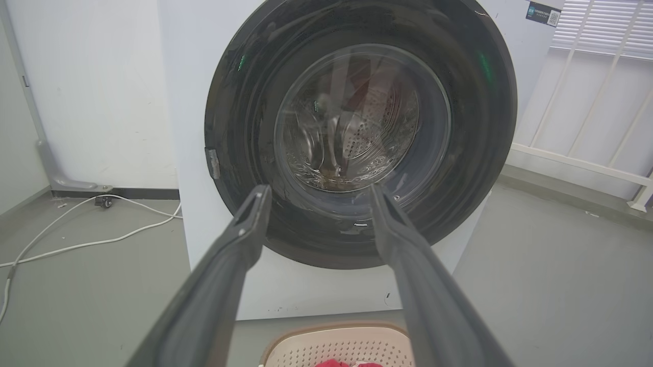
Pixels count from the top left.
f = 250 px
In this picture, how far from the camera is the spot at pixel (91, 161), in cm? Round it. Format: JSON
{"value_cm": 98}
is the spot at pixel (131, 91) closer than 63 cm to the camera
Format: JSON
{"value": false}
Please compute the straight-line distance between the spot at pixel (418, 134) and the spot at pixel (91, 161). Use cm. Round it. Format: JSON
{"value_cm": 122}
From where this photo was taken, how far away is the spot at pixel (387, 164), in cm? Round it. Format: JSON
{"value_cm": 53}
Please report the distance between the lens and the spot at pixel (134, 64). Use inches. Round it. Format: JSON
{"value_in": 34}
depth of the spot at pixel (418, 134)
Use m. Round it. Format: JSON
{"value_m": 0.49}
